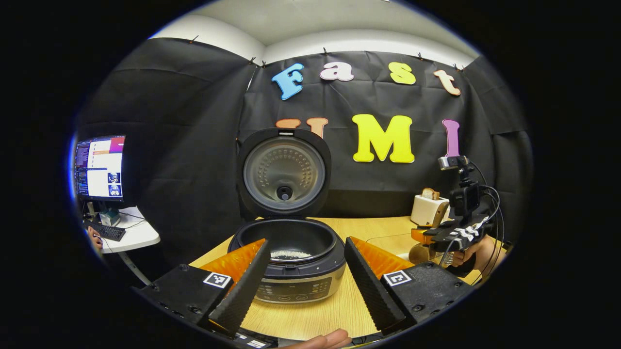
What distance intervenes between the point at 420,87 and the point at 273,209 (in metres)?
1.067

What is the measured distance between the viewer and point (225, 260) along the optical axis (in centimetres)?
8.8

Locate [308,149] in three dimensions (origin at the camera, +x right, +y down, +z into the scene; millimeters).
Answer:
(-2, -65, 334)

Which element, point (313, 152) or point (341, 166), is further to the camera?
point (341, 166)

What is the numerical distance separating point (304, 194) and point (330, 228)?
114 mm

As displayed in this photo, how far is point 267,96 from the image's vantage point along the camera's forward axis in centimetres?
89.7

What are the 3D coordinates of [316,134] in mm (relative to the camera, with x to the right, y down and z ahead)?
(14, -98, 318)

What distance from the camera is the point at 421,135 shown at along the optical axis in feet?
2.071

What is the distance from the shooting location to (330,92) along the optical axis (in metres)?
0.789

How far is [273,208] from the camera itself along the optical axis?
35.8 cm

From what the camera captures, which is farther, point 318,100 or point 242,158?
point 318,100

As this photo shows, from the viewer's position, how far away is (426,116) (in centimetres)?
60.9

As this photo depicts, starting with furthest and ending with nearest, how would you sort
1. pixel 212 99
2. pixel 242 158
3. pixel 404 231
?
1. pixel 212 99
2. pixel 404 231
3. pixel 242 158

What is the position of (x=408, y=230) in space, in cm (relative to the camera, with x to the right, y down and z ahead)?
(44.1, 27.9, 54.3)

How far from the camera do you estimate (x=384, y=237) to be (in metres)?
0.516

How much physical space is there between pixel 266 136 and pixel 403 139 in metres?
0.696

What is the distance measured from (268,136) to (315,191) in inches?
7.29

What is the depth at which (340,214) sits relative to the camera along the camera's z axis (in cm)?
80.6

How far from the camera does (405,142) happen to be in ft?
2.187

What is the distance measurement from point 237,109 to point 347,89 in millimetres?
723

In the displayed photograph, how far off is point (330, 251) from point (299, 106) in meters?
0.885

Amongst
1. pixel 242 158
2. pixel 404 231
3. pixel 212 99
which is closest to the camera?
pixel 242 158
